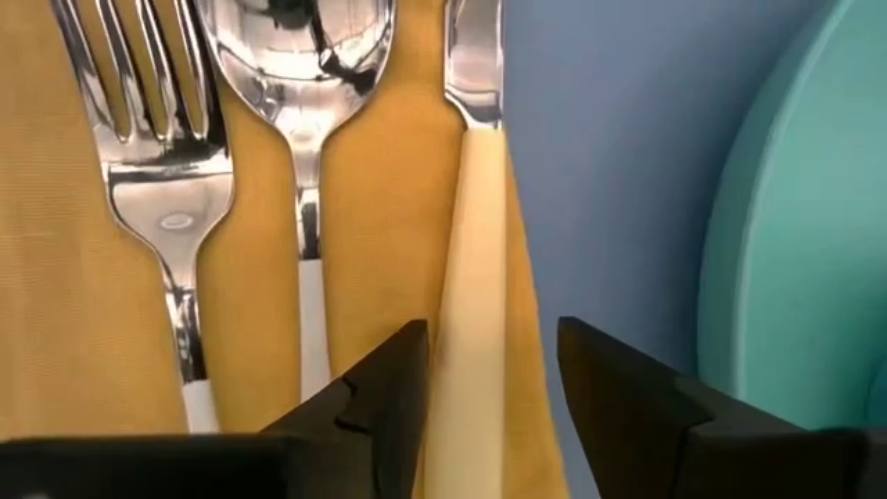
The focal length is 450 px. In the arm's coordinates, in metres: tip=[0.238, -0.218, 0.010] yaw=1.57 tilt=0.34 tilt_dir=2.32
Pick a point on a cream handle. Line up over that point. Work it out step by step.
Cream handle: at (471, 279)
Where the gripper would land: (488, 332)
Gap right in the image ≈ -0.004 m
Gap up in the image ≈ 0.013 m
Image right, in the arm's axes = (cos(yaw), sin(yaw)) = (cos(1.57), sin(1.57)) = (0.001, 1.000)
Image up, in the arm's axes = (-sin(yaw), cos(yaw)) = (-1.000, 0.001)
Move = gap right × image right + gap up × image up = -0.004 × (0.001, 1.000) + 0.013 × (-1.000, 0.001) = (-0.013, -0.004) m
New position = tip + move = (0.238, -0.218) + (-0.013, -0.004) = (0.225, -0.222) m
Length of the move = √((-0.013)² + (-0.004)²) = 0.014 m
Lined up before moving (within 0.02 m)? 0.014 < 0.02, so yes
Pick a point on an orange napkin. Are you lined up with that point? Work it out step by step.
Orange napkin: at (56, 279)
Where the gripper would land: (488, 332)
Gap right in the image ≈ -0.095 m
Gap up in the image ≈ 0.015 m
Image right, in the arm's axes = (cos(yaw), sin(yaw)) = (cos(1.57), sin(1.57)) = (0.001, 1.000)
Image up, in the arm's axes = (-sin(yaw), cos(yaw)) = (-1.000, 0.001)
Move = gap right × image right + gap up × image up = -0.095 × (0.001, 1.000) + 0.015 × (-1.000, 0.001) = (-0.015, -0.095) m
New position = tip + move = (0.238, -0.218) + (-0.015, -0.095) = (0.223, -0.313) m
Length of the move = √((-0.015)² + (-0.095)²) = 0.096 m
Lined up (within 0.02 m)? 0.096 ≥ 0.02, so no
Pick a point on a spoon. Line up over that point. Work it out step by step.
Spoon: at (298, 83)
Where the gripper would land: (488, 332)
Gap right in the image ≈ -0.042 m
Gap up in the image ≈ 0.058 m
Image right, in the arm's axes = (cos(yaw), sin(yaw)) = (cos(1.57), sin(1.57)) = (0.001, 1.000)
Image up, in the arm's axes = (-sin(yaw), cos(yaw)) = (-1.000, 0.001)
Move = gap right × image right + gap up × image up = -0.042 × (0.001, 1.000) + 0.058 × (-1.000, 0.001) = (-0.058, -0.042) m
New position = tip + move = (0.238, -0.218) + (-0.058, -0.042) = (0.180, -0.260) m
Length of the move = √((-0.058)² + (-0.042)²) = 0.072 m
Lined up before moving (within 0.02 m)? 0.072 ≥ 0.02, so no
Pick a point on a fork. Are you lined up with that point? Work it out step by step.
Fork: at (160, 167)
Where the gripper would land: (488, 332)
Gap right in the image ≈ -0.072 m
Gap up in the image ≈ 0.039 m
Image right, in the arm's axes = (cos(yaw), sin(yaw)) = (cos(1.57), sin(1.57)) = (0.001, 1.000)
Image up, in the arm's axes = (-sin(yaw), cos(yaw)) = (-1.000, 0.001)
Move = gap right × image right + gap up × image up = -0.072 × (0.001, 1.000) + 0.039 × (-1.000, 0.001) = (-0.039, -0.072) m
New position = tip + move = (0.238, -0.218) + (-0.039, -0.072) = (0.199, -0.290) m
Length of the move = √((-0.039)² + (-0.072)²) = 0.082 m
Lined up (within 0.02 m)? 0.082 ≥ 0.02, so no
